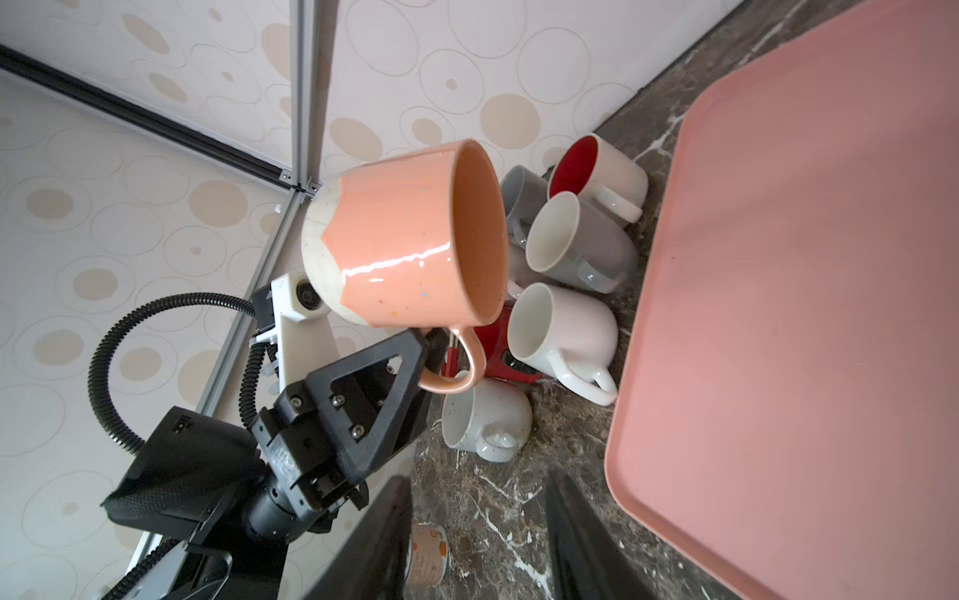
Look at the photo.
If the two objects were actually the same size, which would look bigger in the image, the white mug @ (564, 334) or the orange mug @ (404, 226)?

The orange mug

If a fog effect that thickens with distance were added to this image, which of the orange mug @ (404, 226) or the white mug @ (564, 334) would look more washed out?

The white mug

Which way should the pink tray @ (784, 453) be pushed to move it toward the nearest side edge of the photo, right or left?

Right

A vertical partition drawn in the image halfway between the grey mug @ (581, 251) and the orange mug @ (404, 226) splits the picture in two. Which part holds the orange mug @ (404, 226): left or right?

Left

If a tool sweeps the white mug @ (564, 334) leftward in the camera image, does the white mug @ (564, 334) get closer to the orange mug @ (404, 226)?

Yes

